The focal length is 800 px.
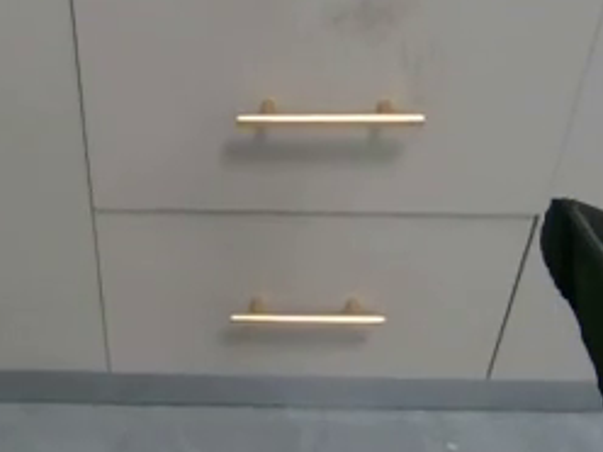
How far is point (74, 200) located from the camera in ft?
2.217

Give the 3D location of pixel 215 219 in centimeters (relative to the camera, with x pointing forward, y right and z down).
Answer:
(69.5, -7.9, -0.5)

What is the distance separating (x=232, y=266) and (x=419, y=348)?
211mm

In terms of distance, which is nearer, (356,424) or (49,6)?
(49,6)

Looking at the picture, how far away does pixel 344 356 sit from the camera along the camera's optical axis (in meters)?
0.800

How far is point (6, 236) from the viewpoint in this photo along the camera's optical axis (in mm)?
695

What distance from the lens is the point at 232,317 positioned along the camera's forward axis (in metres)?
0.760

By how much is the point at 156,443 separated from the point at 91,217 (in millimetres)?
305

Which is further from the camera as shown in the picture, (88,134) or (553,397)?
(553,397)

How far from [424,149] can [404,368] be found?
0.254 metres

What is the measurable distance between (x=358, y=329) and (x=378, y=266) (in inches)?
3.10

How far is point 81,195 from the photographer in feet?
2.207

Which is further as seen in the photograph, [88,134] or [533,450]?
[533,450]

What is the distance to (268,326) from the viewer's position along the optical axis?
753mm

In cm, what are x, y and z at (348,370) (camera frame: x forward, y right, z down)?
(81.5, 4.4, 14.7)

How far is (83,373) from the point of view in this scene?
0.798 m

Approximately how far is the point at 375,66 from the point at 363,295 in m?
0.230

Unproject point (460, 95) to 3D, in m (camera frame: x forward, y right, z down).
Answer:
(0.642, 0.120, -0.101)

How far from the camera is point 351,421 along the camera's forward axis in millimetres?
907

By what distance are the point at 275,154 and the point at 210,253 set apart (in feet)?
0.392

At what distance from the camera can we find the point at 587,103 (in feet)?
2.153
